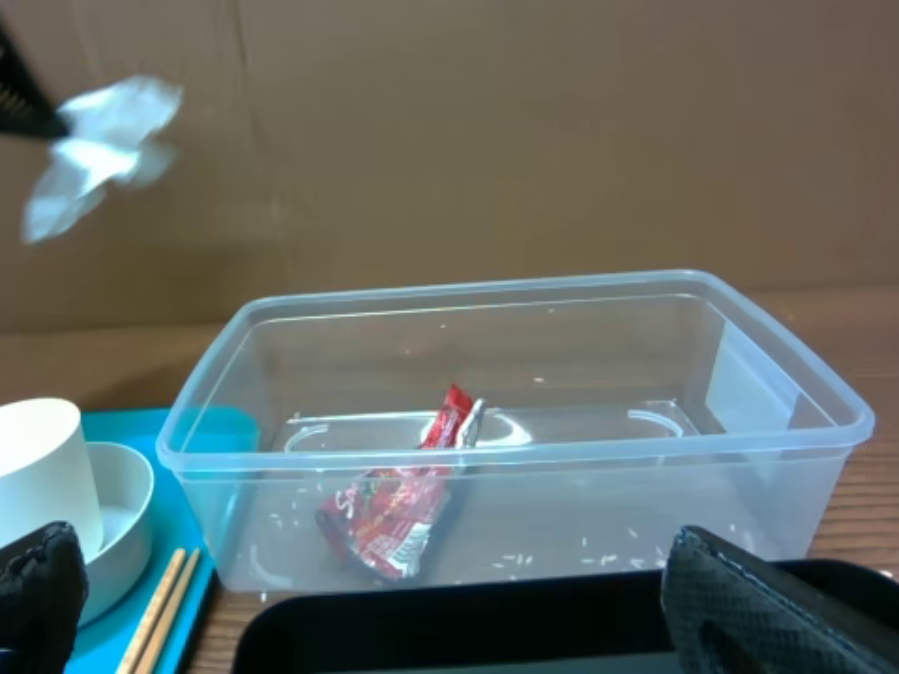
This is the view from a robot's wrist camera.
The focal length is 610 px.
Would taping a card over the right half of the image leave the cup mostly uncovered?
yes

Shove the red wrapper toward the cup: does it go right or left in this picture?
left

